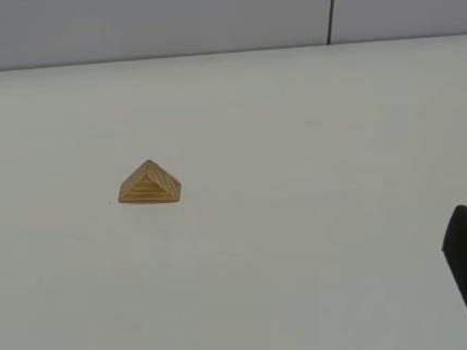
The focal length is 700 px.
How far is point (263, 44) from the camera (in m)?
0.724
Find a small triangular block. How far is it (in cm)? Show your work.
Position in the image: (148, 187)
Opposite edges: (123, 181), (178, 181)
Size in the image = 178 - 123 = 55 px
Physical size: about 4.3 cm
Depth = focal length * physical size / size in the image = 700 * 4.3 / 55 = 54.7 cm
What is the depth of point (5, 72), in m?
0.731
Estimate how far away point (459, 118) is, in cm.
59.9
